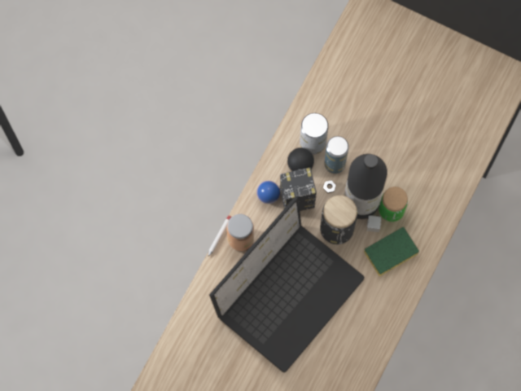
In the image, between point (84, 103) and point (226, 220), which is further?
point (84, 103)

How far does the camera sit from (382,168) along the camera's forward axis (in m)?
3.016

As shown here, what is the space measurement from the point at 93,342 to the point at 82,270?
22.7 centimetres

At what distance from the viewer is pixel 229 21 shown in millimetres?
4357

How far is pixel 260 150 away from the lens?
13.852ft

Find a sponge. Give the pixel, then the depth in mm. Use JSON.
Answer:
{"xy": [391, 251], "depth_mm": 3201}

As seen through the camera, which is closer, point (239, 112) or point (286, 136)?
point (286, 136)

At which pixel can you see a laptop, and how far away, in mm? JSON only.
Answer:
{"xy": [284, 289], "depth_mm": 3185}

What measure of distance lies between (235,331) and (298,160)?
1.441 ft

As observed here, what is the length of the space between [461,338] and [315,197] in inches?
42.34

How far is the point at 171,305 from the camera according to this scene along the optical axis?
4.071 m

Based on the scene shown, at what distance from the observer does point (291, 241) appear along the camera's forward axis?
3221mm

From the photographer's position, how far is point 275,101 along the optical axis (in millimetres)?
4272

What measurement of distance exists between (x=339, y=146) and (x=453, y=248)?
1079mm

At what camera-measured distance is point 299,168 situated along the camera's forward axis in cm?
323.4

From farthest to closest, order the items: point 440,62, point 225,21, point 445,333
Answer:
point 225,21, point 445,333, point 440,62

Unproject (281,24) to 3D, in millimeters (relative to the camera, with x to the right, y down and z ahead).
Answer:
(68, -559, 4354)

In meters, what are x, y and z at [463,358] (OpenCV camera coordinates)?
(0.612, 0.489, 4.021)

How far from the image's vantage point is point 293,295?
3.181 metres
